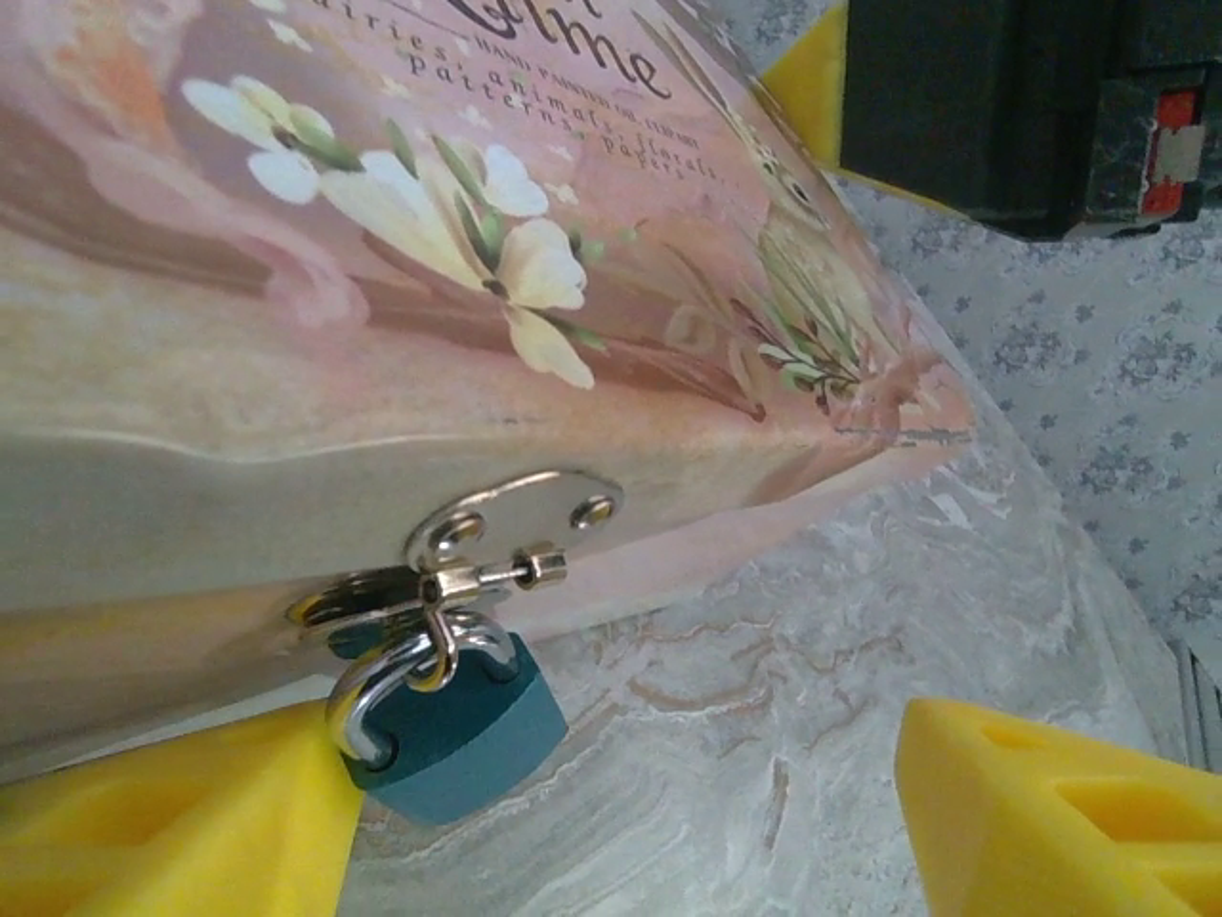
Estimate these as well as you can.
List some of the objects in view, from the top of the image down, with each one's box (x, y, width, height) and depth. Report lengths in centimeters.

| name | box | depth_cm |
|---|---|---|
| pink floral box | [0, 0, 972, 751] | 5.0 |
| teal padlock | [330, 613, 237, 212] | 8.0 |

